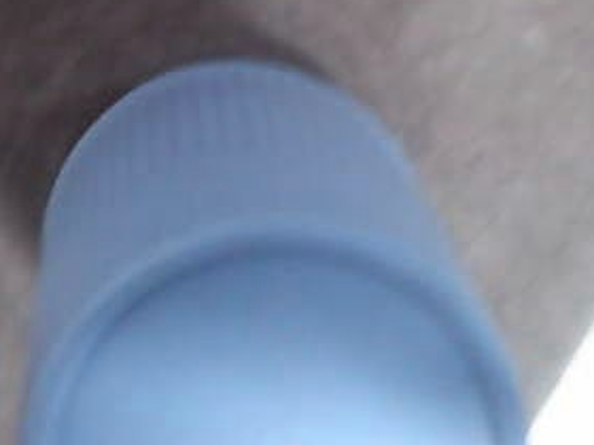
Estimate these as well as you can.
What's the range from the camera to pixel [51, 299]? 12.2 centimeters
Give an estimate of the distance between pixel [370, 7] and pixel [88, 22]. 6.6 centimeters
how far away is pixel [88, 22] from the camera in this shot 22.1 centimeters
Pixel [525, 176] — depth? 23.8 centimeters
